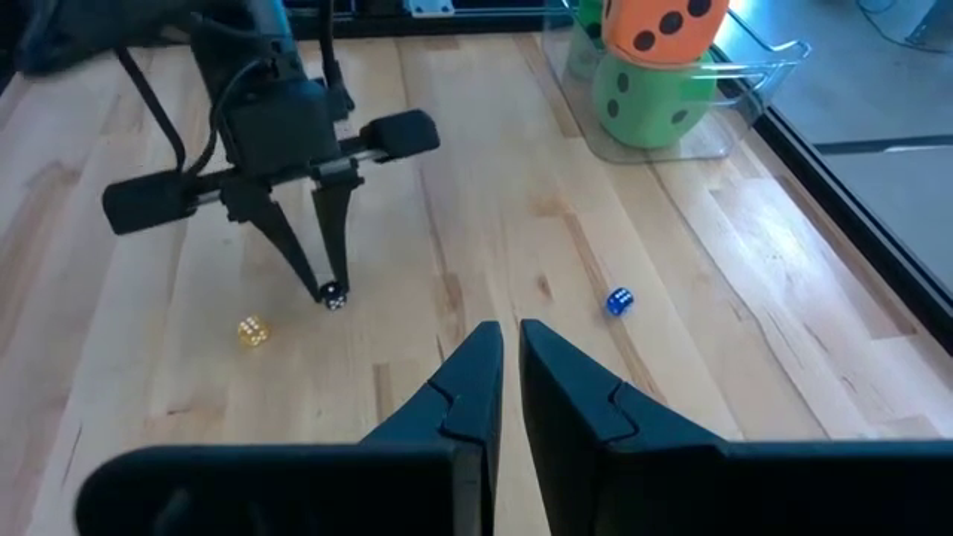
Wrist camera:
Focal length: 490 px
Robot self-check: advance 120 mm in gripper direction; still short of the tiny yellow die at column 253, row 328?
yes
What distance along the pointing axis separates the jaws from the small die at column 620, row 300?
approx. 215 mm
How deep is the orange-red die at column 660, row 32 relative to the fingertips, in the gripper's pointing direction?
approx. 318 mm
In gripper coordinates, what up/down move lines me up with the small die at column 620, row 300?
85 mm down
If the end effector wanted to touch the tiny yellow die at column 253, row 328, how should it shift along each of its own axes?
154 mm left; 93 mm down; 187 mm forward
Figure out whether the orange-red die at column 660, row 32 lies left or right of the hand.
right
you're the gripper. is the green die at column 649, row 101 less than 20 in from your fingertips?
yes
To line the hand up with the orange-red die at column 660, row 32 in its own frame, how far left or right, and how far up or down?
134 mm right; 95 mm up
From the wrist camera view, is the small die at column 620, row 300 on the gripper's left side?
no
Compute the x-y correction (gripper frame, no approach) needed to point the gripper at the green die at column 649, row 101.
143 mm right; 42 mm up
